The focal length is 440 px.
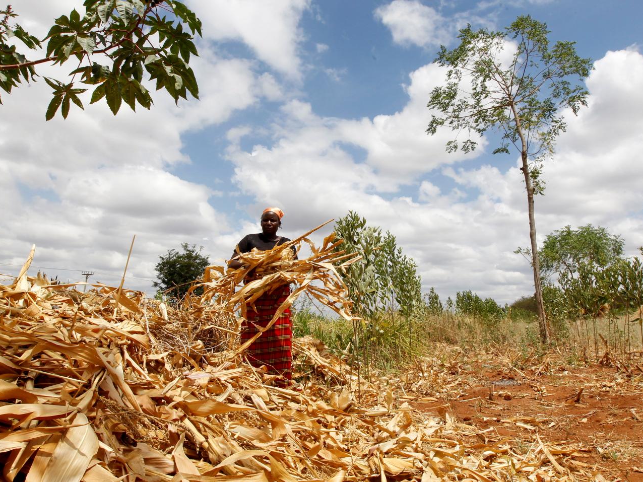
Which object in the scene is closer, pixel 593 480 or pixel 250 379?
pixel 250 379

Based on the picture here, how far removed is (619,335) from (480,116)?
679 cm

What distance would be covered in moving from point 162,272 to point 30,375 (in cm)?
1414

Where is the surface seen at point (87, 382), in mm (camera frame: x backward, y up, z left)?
(-1338, -438, 724)

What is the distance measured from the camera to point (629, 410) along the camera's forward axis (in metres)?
4.15

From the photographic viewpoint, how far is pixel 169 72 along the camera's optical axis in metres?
1.75

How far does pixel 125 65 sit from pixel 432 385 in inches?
182

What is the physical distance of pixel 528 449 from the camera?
9.24 ft

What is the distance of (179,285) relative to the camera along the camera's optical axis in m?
2.44

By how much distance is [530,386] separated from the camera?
5.48 meters

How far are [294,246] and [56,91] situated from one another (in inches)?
68.4

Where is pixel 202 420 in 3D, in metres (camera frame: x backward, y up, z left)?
(-1.48, -0.61, 0.41)

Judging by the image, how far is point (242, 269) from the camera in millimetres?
2892

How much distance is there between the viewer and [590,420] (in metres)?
3.87

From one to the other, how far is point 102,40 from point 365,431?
2.15 metres

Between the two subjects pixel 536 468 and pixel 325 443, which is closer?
pixel 325 443

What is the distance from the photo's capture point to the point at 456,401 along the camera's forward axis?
450 cm

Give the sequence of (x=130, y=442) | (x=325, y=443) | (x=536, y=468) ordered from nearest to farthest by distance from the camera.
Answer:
(x=130, y=442) → (x=325, y=443) → (x=536, y=468)

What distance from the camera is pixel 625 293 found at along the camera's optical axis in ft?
26.8

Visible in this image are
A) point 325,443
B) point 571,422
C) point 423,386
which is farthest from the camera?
point 423,386

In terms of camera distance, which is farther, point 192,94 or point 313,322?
point 313,322

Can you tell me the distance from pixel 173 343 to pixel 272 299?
4.42 feet

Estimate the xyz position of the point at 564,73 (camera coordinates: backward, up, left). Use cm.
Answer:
(-1213, 455, -660)
